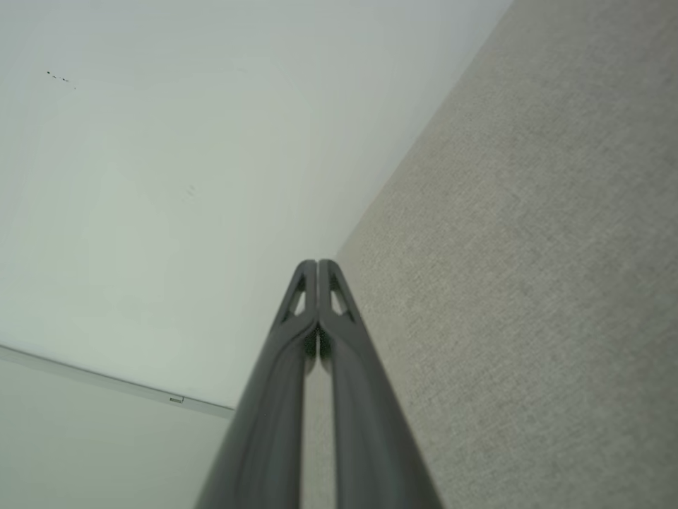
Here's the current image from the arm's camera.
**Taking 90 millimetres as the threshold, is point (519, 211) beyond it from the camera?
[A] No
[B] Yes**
B

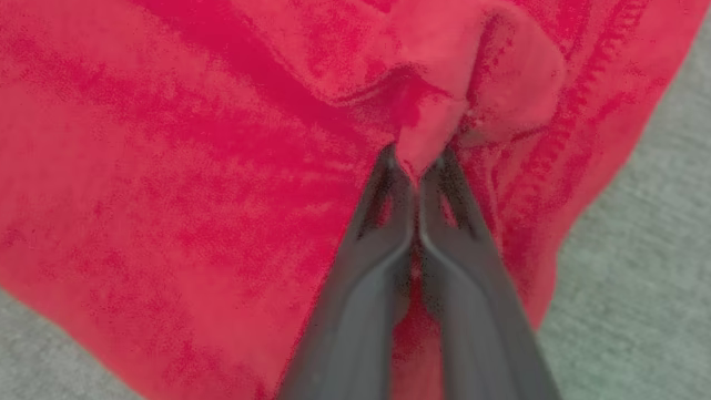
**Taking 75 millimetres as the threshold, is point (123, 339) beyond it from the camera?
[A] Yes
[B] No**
A

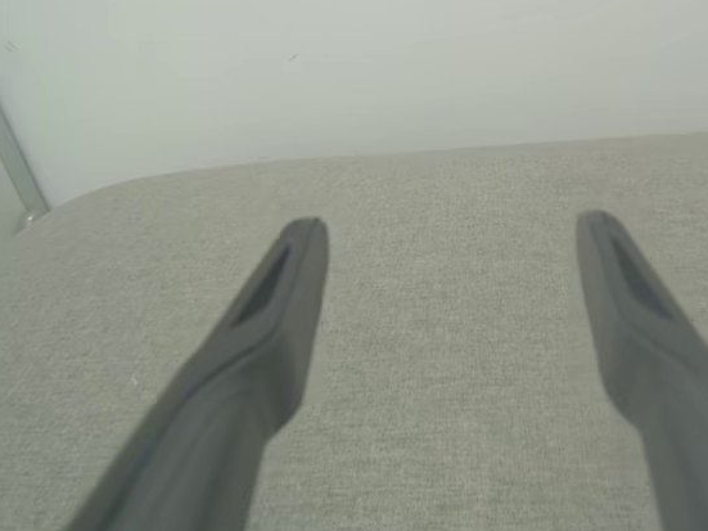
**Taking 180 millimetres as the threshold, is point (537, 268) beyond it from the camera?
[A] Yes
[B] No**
A

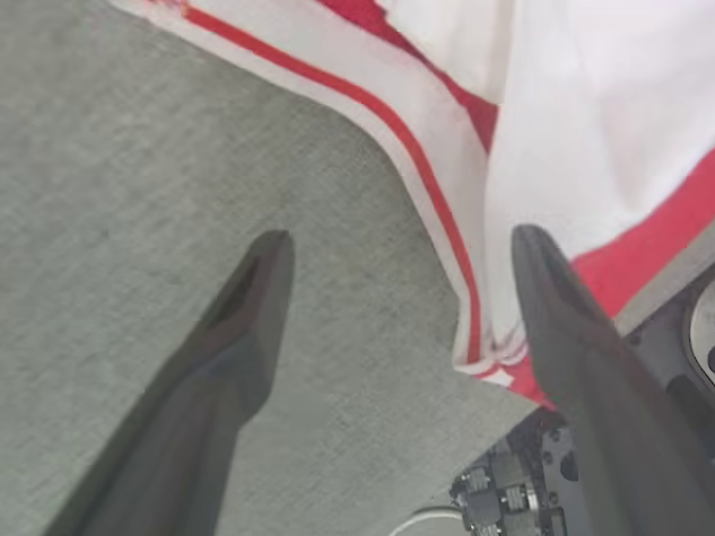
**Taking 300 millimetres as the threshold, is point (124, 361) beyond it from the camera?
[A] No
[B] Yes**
A

